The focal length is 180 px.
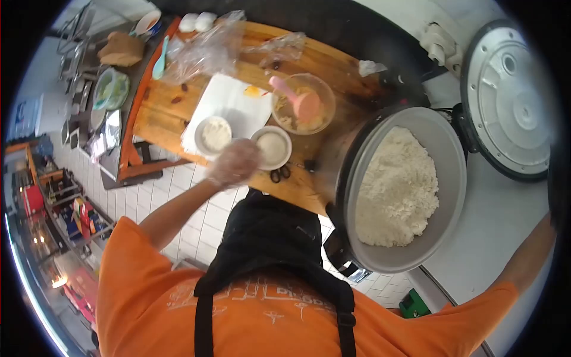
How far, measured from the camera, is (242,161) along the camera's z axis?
0.41 metres

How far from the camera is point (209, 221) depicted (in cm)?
136.3

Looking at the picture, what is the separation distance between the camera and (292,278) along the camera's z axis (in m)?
0.28

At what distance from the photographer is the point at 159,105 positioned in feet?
1.82

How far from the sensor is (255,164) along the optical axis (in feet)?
1.42

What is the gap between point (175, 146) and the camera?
1.901 ft

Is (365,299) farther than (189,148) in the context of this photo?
No

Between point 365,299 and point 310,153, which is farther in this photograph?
point 310,153

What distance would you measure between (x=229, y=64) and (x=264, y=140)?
30.1 cm

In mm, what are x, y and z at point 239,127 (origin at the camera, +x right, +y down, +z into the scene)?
(-142, -190, 582)

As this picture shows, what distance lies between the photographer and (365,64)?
47.6 cm

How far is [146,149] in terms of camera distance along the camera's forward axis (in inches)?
45.27

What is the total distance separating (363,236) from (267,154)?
34.9 centimetres

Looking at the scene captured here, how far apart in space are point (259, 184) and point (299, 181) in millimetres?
134

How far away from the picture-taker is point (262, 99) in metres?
0.56

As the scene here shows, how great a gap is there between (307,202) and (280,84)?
386 mm

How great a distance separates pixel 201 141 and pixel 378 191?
0.56 meters

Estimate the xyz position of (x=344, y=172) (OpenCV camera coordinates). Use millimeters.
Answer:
(107, -21, 304)

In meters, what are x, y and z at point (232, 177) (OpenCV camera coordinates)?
(-0.114, -0.017, 0.405)

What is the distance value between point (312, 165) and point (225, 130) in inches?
11.93
